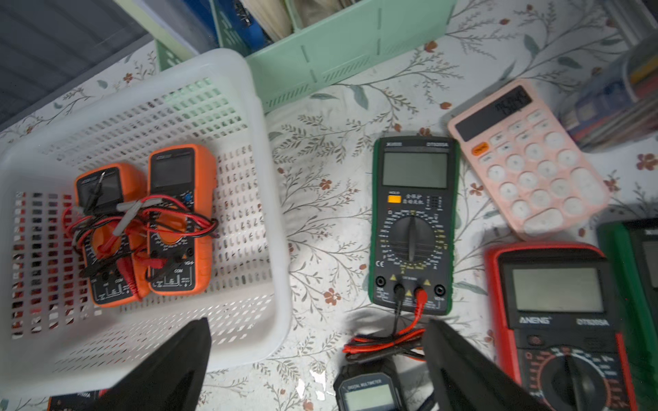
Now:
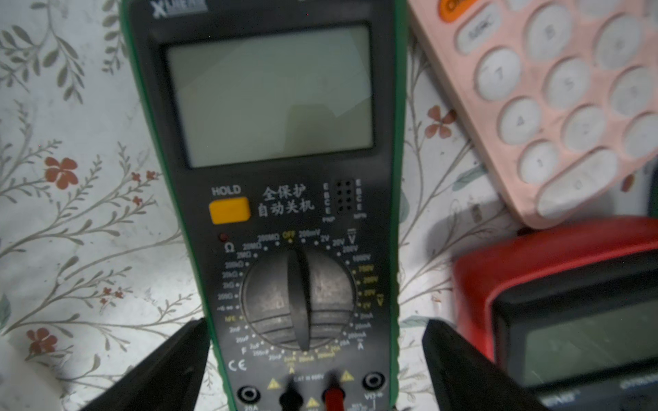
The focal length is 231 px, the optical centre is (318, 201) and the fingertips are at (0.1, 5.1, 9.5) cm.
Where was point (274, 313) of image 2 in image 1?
[404, 240]
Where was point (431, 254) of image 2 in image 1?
[472, 248]
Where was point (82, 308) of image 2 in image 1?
[309, 238]
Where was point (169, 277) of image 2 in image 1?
[348, 232]
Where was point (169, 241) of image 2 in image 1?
[354, 216]
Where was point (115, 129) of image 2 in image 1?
[349, 173]
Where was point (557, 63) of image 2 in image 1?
[522, 172]
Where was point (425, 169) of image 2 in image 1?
[469, 207]
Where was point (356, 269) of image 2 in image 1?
[436, 230]
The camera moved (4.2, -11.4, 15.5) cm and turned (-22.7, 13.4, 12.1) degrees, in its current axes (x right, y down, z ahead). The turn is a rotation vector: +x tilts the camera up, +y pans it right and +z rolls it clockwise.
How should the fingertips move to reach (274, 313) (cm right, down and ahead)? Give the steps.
Same point in image 1: (404, 240)
Lens distortion: small
Corrected for the turn = (404, 240) rotated by (22.7, -13.4, -12.1) degrees = (344, 135)
Parallax in y = 135 − 313 = -178 px
Pixels from centre = 135 − 201 = -66 px
Depth = (focal length × move down − pixels from centre × move ahead) / parallax = (231 × (-11.4) − (-66) × 15.5) / (-178) = (-2633.4 − (-1023)) / (-178) = -1610.4 / (-178) = 9.0 cm
Right of the camera ≈ -1.7 cm
Down from the camera ≈ 4.1 cm
From the fingertips = (right, down, depth) − fingertips = (-1.7, 4.1, 9.0) − (0.1, 5.1, 9.5) = (-1.8, -1.0, -0.5) cm
Would the fingertips close on that exact spot? maybe
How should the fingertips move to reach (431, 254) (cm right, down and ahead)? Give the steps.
Same point in image 1: (472, 248)
Lens distortion: small
Corrected for the turn = (472, 248) rotated by (22.7, -13.4, -12.1) degrees = (402, 130)
Parallax in y = 130 − 254 = -124 px
Pixels from centre = 130 − 201 = -71 px
Depth = (focal length × move down − pixels from centre × move ahead) / parallax = (231 × (-11.4) − (-71) × 15.5) / (-124) = (-2633.4 − (-1100.5)) / (-124) = -1532.9 / (-124) = 12.4 cm
Right of the camera ≈ 6.0 cm
Down from the camera ≈ 2.6 cm
From the fingertips = (right, down, depth) − fingertips = (6.0, 2.6, 12.4) − (0.1, 5.1, 9.5) = (5.9, -2.5, 2.9) cm
Would the fingertips close on that exact spot? no
